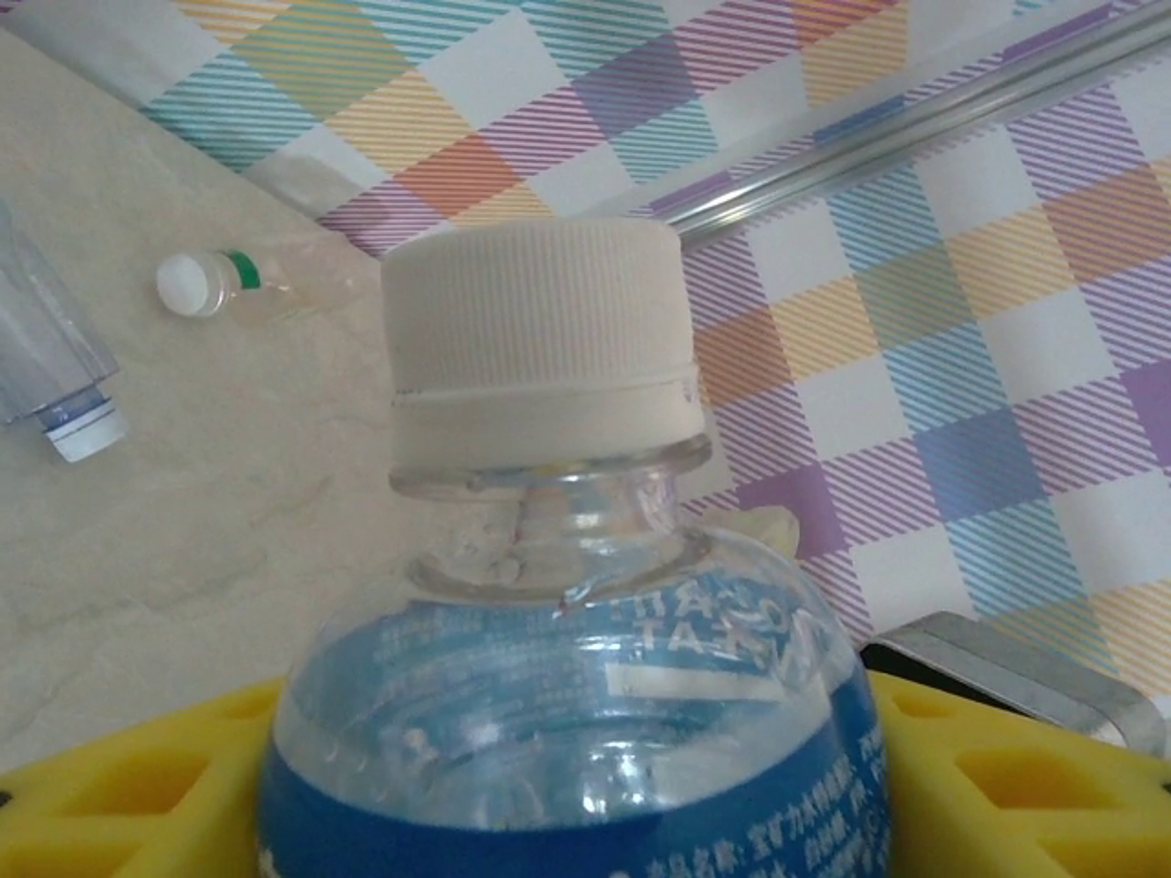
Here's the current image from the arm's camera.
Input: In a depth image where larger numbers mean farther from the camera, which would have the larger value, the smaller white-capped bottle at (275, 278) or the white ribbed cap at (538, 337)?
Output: the smaller white-capped bottle
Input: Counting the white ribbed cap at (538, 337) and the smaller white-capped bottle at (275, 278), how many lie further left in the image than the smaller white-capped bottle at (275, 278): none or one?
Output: none
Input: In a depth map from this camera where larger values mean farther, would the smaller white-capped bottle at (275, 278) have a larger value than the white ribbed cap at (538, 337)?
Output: yes
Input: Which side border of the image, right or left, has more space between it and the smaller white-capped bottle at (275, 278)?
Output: right
